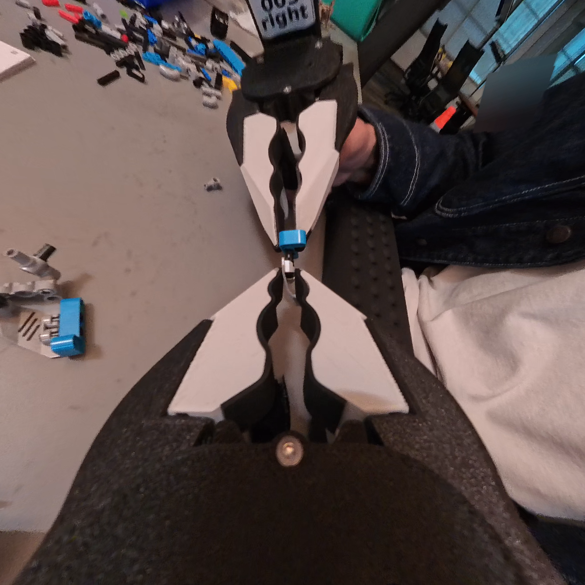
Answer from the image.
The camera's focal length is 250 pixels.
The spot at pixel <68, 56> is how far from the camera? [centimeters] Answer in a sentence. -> The spot at pixel <68, 56> lies at roughly 22 cm from the camera.
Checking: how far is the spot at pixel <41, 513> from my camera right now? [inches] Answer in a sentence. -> The depth of the spot at pixel <41, 513> is 4 in.
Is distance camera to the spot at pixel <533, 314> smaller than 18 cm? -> No.
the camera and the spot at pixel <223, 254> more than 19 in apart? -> No.
